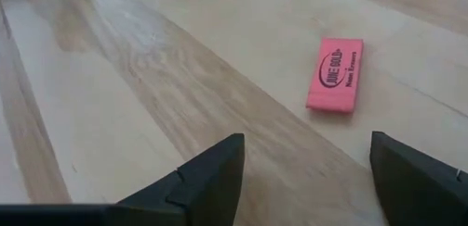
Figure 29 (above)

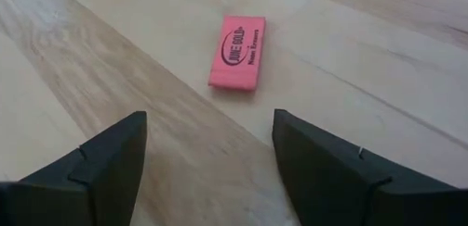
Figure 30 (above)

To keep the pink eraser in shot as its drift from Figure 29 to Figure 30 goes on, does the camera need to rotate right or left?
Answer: Left
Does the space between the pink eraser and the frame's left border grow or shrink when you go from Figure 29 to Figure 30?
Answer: Shrink
